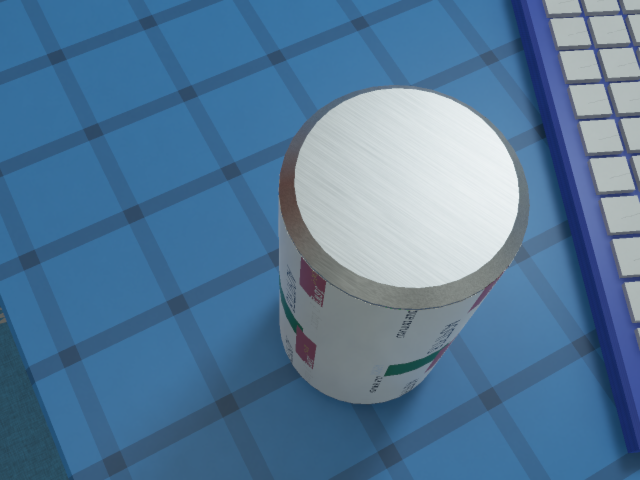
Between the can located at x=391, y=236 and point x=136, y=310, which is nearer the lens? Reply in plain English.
The can located at x=391, y=236 sits closer.
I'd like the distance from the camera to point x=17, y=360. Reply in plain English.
Depth: 1109 millimeters.
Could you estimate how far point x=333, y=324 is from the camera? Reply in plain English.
209 millimeters or so.
